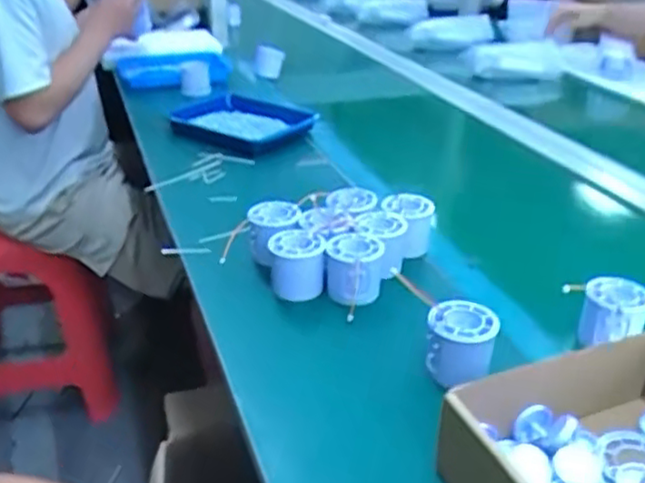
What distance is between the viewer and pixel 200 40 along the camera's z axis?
1.523 m

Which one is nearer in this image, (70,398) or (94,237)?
(94,237)

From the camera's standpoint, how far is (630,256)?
3.506 feet

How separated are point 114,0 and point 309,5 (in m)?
0.867

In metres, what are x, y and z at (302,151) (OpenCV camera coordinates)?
(-0.031, -0.136, 1.002)

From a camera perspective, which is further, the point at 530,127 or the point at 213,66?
the point at 213,66

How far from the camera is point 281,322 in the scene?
2.069 feet

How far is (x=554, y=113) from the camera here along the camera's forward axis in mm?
1414

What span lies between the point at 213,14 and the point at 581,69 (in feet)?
2.771

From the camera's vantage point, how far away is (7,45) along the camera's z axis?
3.304ft

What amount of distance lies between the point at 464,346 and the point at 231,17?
4.524ft

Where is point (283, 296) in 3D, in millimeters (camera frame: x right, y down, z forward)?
(-38, 54, 656)

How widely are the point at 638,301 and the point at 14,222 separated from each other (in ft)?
3.388

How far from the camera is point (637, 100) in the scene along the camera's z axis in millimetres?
1282

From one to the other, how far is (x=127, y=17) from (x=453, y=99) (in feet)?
2.117

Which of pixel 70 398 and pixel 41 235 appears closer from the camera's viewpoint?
pixel 41 235

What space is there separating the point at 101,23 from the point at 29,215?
37.2 cm

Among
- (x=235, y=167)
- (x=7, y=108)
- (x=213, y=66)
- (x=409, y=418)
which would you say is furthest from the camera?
(x=213, y=66)

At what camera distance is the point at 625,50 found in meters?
1.313

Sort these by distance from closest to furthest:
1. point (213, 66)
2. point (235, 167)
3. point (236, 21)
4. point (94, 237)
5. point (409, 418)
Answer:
1. point (409, 418)
2. point (235, 167)
3. point (94, 237)
4. point (213, 66)
5. point (236, 21)

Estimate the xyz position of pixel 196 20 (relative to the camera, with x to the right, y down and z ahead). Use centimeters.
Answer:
(-29.1, -51.2, 154.4)

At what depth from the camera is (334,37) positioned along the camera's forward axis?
1.680 meters

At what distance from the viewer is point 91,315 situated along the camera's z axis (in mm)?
1401
